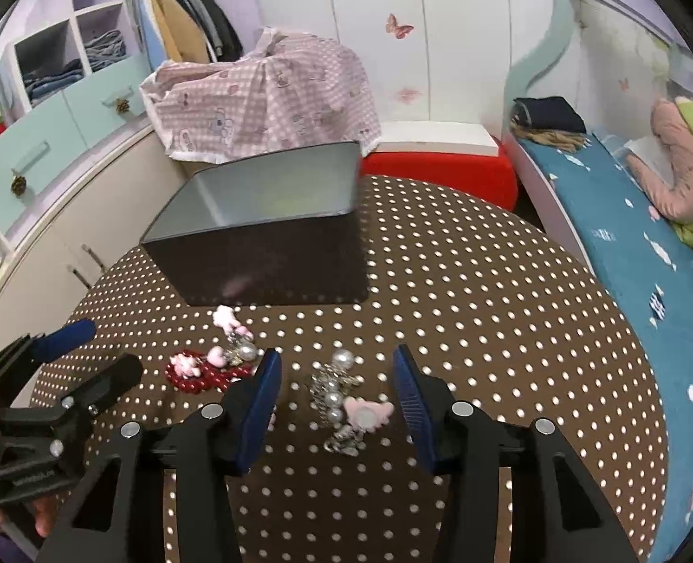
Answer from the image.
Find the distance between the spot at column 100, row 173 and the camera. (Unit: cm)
53
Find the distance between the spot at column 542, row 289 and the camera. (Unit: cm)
16
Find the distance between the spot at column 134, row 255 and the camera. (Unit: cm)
27
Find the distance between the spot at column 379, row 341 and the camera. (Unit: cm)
16
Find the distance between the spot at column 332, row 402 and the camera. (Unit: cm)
13
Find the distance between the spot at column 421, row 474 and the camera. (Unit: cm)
11
